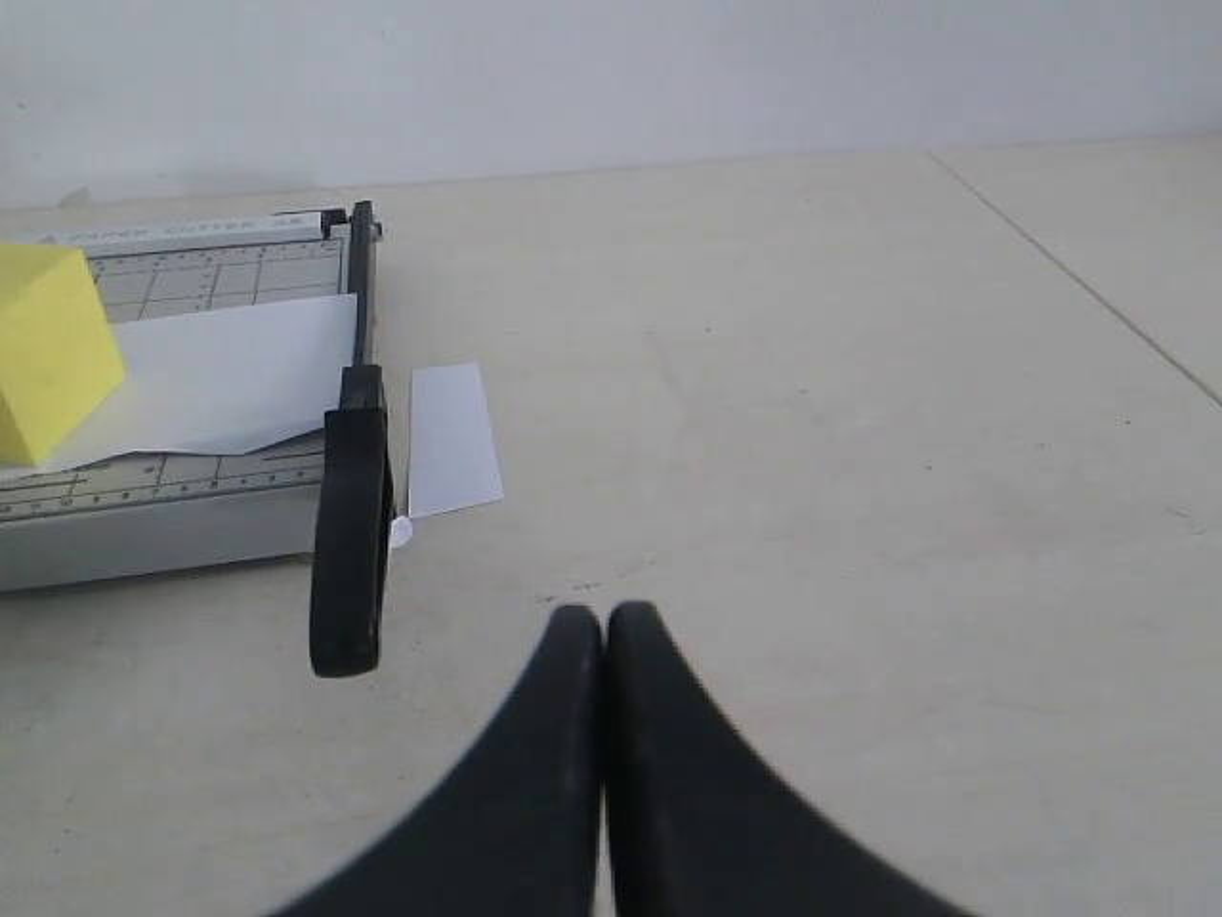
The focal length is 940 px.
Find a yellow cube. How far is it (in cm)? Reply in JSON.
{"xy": [62, 362], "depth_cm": 36.4}
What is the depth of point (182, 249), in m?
0.495
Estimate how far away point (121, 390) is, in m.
0.393
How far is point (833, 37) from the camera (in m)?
0.643
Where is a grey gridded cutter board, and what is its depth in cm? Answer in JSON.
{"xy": [134, 514], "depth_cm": 33.9}
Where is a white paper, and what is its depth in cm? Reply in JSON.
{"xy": [451, 467], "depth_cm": 41.3}
